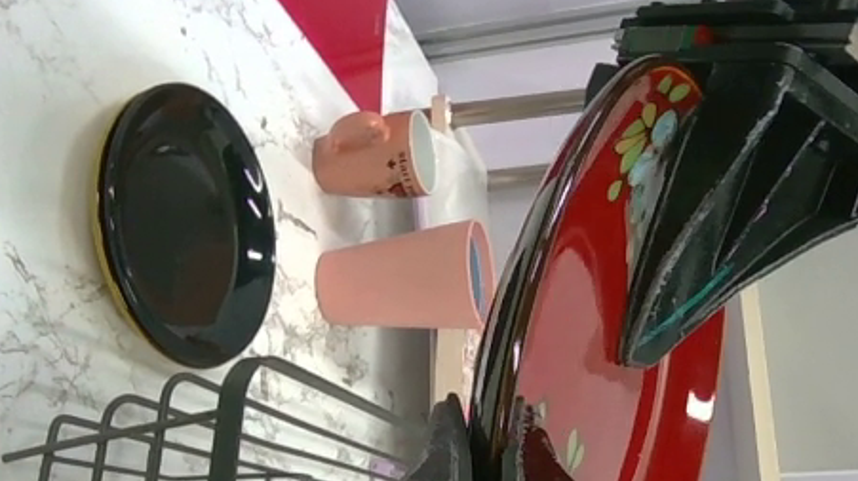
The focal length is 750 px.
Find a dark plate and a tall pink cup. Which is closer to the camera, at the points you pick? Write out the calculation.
Dark plate: pixel (185, 227), depth ≈ 40.3 cm
Tall pink cup: pixel (421, 280), depth ≈ 55.3 cm
Depths: 40.3 < 55.3
Closer to the camera: dark plate
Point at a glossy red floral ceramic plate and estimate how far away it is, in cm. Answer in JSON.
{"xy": [628, 428], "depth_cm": 21.9}
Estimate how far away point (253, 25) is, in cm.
51.8
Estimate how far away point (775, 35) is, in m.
0.182
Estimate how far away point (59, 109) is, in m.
0.337
